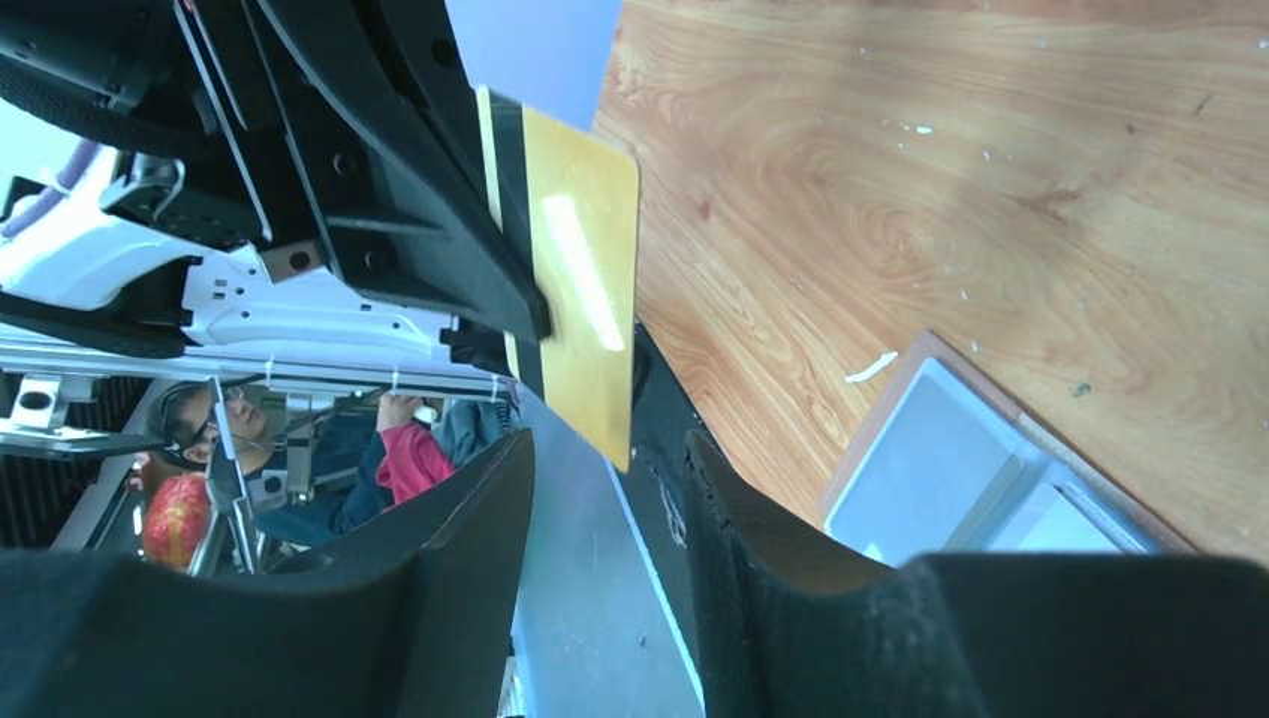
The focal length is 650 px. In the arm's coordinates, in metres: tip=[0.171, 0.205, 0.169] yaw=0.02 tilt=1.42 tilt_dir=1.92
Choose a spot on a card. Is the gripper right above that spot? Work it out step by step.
Card: at (576, 284)
Spot straight below the gripper: (1029, 480)
Offset right in the image ≈ 0.010 m (measured parallel to the ground, though from here the point appears left of the landing spot)
Offset up in the image ≈ 0.033 m
Image right, in the arm's axes = (cos(yaw), sin(yaw)) = (cos(0.02), sin(0.02)) = (1.000, 0.020)
Image up, in the arm's axes = (-sin(yaw), cos(yaw)) = (-0.020, 1.000)
Move = offset right · image right + offset up · image up = 0.010 · (1.000, 0.020) + 0.033 · (-0.020, 1.000) = (0.009, 0.033) m
New position = tip + move = (0.171, 0.205) + (0.009, 0.033) = (0.180, 0.238) m
Length of the move = √(0.009² + 0.033²) = 0.034 m
Lined up (within 0.02 m)? 0.034 ≥ 0.02, so no
